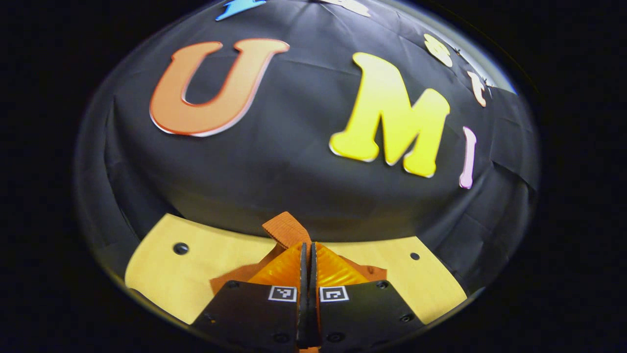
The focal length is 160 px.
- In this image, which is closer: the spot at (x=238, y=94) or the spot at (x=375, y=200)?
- The spot at (x=238, y=94)
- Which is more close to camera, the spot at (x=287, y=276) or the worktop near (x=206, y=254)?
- The spot at (x=287, y=276)
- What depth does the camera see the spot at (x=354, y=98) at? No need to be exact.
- 31 cm
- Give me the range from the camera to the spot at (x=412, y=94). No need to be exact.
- 31 cm
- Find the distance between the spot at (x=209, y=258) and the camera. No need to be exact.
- 31 cm
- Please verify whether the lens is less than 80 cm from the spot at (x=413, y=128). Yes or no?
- Yes
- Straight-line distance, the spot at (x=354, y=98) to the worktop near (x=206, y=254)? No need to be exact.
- 60 cm
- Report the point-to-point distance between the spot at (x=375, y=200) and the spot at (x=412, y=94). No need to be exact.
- 37 cm
